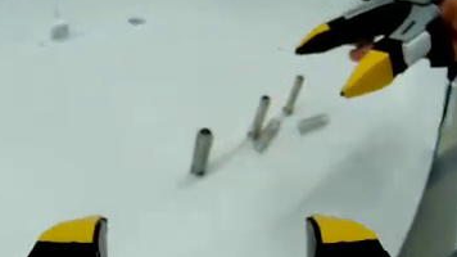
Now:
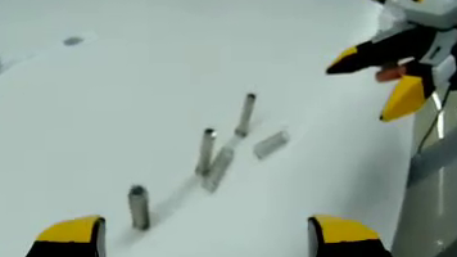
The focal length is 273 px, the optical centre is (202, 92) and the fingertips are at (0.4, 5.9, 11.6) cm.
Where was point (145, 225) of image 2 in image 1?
[201, 172]
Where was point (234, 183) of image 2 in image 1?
[280, 149]
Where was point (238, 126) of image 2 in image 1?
[285, 105]
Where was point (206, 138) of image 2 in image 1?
[261, 103]
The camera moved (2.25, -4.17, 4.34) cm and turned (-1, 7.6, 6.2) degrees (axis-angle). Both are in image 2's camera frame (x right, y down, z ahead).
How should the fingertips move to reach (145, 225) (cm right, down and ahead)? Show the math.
Same point in image 1: (201, 172)
Lens distortion: too large to triangulate
Estimated depth ~ 21.5 cm
Right of the camera ~ -5.0 cm
Down from the camera ~ 11.6 cm
From the fingertips = (right, down, depth) - fingertips = (-5.0, 11.6, 21.5) - (0.4, 5.9, 11.6) = (-5.4, 5.7, 9.9) cm
Would closing now pinch that exact spot? no
